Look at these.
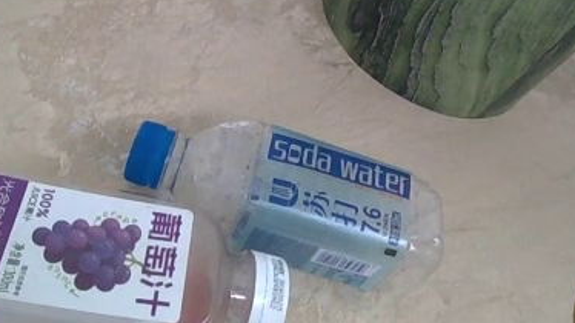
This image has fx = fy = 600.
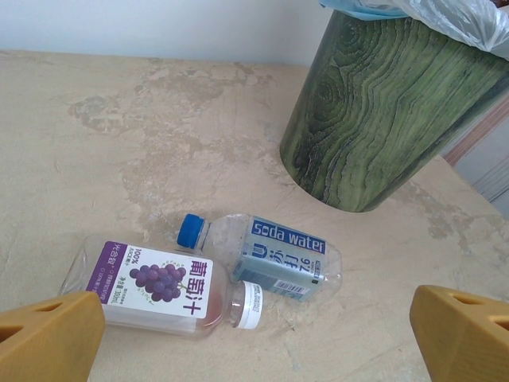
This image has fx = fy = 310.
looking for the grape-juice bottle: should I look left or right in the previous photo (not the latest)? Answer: left
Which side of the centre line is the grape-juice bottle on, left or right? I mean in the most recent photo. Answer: left
